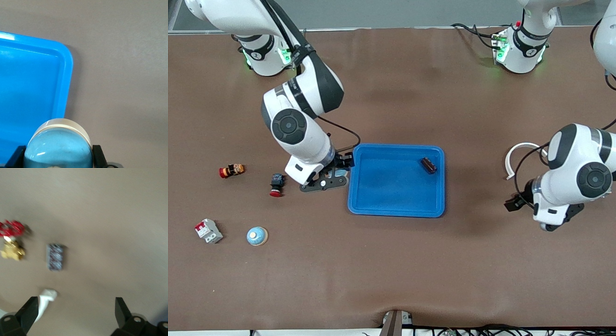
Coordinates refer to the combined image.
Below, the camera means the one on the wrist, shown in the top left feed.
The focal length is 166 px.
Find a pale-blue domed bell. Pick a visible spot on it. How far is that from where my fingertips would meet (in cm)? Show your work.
Where the fingertips would meet: at (59, 151), depth ≈ 16.4 cm
Pale-blue domed bell: at (58, 157), depth ≈ 12.2 cm
Forward = object depth - fingertip depth = 12.2 - 16.4 = -4.2 cm
Right of the fingertips ≈ 0.2 cm
Down from the fingertips ≈ -1.1 cm
Distance = sqrt(forward^2 + right^2 + down^2) = sqrt((-4.2)^2 + 0.2^2 + (-1.1)^2) = 4.3 cm
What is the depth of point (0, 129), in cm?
34.3
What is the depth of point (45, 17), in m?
0.292
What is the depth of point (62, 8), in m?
0.286
